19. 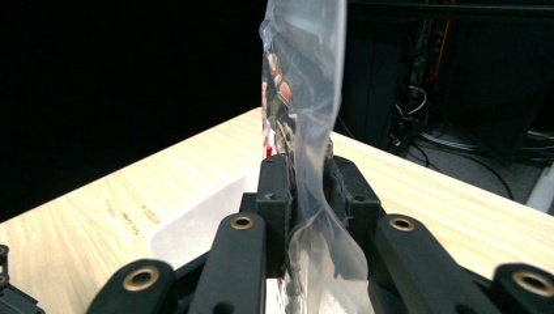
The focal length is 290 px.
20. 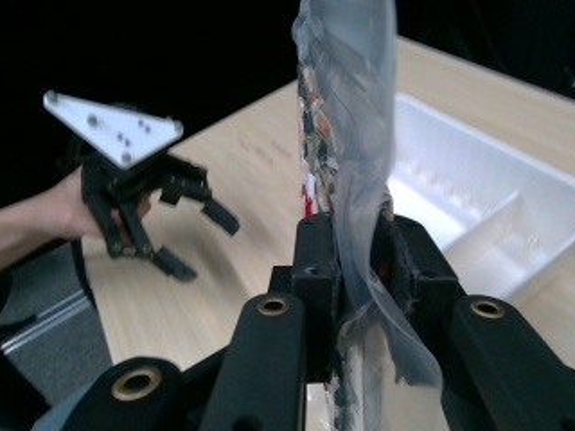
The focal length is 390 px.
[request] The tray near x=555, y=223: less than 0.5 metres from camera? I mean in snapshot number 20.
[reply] Yes
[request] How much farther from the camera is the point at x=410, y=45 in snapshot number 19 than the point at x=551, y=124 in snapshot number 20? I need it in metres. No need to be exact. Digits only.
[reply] 0.98
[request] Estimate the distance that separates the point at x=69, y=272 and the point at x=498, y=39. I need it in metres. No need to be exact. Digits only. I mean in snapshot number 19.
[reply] 1.58
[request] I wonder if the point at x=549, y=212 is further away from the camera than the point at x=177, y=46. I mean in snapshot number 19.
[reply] Yes
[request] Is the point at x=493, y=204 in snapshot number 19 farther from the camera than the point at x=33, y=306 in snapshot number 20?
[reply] No
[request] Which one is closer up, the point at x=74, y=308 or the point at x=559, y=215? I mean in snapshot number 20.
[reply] point at x=559, y=215
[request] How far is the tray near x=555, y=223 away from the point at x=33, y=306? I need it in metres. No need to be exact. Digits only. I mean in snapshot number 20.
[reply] 1.53
